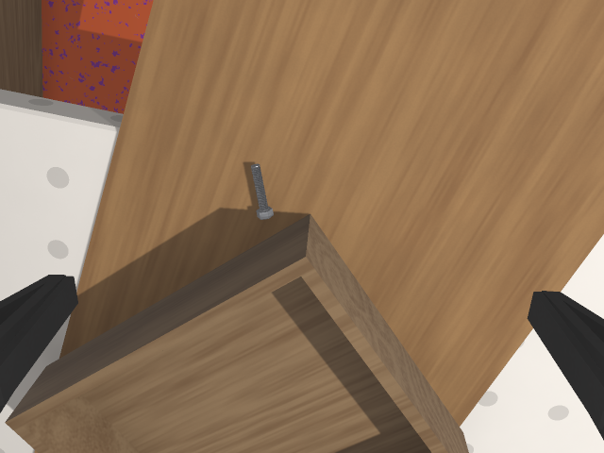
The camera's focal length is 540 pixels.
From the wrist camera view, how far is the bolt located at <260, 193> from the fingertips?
169 mm.

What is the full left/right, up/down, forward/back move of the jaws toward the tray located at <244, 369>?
The move is 37 mm left, 157 mm down and 168 mm forward.

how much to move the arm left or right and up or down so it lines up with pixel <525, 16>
About 98 mm right and 50 mm up.

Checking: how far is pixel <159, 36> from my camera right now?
Maybe 260 mm.

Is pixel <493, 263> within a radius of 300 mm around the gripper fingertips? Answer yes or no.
Yes.

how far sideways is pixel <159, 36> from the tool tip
71 mm left, approximately.

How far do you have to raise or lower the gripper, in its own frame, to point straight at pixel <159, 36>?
Looks like 40 mm up.

